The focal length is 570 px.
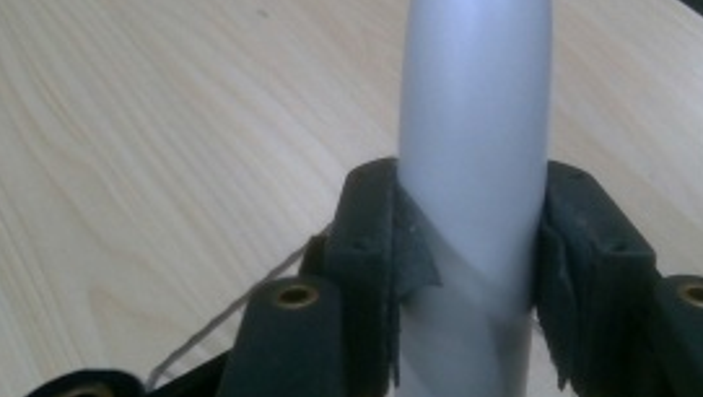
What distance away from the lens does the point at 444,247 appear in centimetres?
8.7

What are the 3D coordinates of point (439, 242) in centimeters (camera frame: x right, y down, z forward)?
(1.4, 0.7, 8.7)

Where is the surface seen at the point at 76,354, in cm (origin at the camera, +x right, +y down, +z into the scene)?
(-11.4, 6.5, 25.4)

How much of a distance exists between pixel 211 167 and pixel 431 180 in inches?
8.63

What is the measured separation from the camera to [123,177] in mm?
290

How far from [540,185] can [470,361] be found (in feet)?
0.100

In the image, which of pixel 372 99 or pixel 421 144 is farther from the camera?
pixel 372 99

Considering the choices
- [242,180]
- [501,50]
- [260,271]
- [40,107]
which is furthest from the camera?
[40,107]

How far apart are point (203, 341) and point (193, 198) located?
0.227 ft

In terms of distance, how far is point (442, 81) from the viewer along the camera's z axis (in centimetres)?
8.2

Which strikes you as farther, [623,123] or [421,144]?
[623,123]

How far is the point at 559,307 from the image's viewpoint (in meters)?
0.081

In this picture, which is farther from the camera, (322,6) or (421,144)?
(322,6)

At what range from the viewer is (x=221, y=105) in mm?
305

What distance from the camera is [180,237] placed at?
0.274m

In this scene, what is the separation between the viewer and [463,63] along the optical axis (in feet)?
0.263

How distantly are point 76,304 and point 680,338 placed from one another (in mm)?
258

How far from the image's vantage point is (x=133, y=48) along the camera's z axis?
32.6 centimetres

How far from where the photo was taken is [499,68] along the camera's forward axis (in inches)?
3.13

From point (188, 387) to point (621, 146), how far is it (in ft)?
0.872

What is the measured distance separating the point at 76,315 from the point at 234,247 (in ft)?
0.235

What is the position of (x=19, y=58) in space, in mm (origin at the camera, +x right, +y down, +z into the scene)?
(-183, -78, 328)

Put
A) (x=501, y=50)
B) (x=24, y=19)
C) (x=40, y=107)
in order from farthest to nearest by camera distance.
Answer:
(x=24, y=19) > (x=40, y=107) > (x=501, y=50)
